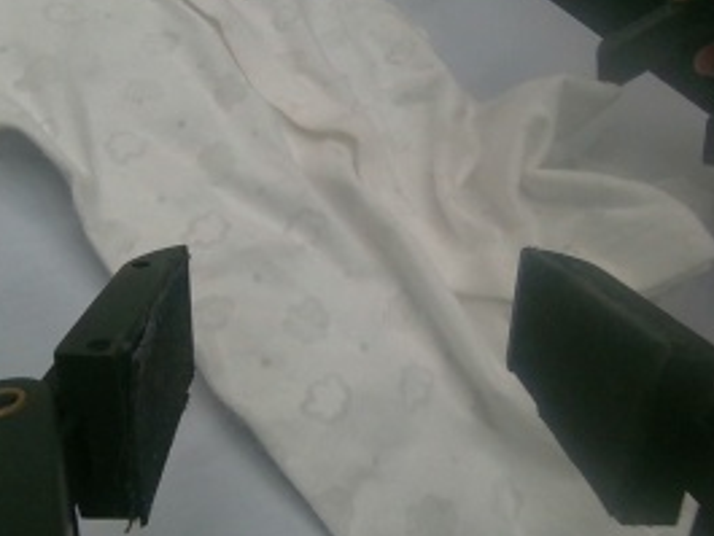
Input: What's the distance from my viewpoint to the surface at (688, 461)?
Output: 78 mm
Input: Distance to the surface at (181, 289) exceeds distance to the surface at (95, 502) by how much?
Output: 24 mm
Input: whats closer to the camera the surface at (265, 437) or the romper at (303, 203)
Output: the surface at (265, 437)
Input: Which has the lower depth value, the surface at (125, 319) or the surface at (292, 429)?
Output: the surface at (125, 319)
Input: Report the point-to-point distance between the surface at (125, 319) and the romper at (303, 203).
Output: 142 mm
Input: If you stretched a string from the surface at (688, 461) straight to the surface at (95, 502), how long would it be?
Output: 76 mm
